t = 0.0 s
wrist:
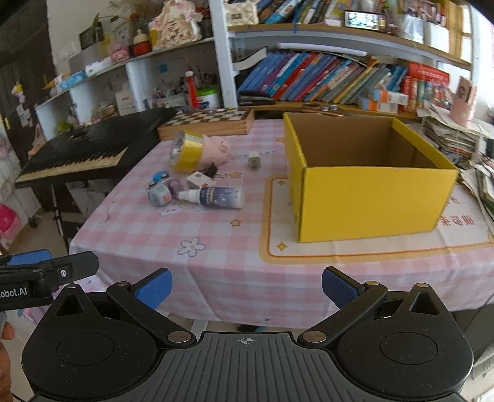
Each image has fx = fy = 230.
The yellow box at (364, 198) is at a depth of 25.0cm.
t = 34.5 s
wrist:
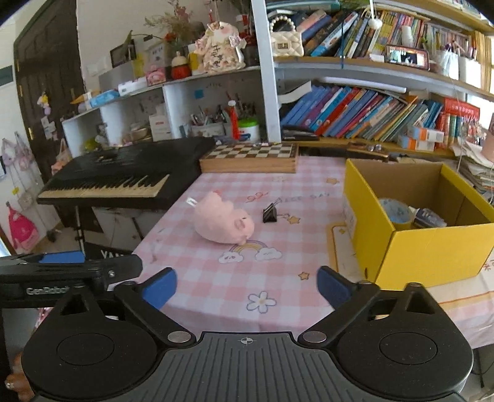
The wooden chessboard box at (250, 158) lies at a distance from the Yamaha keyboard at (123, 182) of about 42.5cm.
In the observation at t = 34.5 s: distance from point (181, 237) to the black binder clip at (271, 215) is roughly 18.0cm
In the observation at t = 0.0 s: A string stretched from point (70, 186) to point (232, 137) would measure 121.5cm.
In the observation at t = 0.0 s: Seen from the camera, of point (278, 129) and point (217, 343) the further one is point (278, 129).
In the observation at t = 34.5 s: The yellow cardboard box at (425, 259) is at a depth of 22.1cm.
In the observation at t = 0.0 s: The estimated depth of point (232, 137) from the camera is 60.9cm.
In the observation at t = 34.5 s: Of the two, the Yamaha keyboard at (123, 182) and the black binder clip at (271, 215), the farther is the Yamaha keyboard.
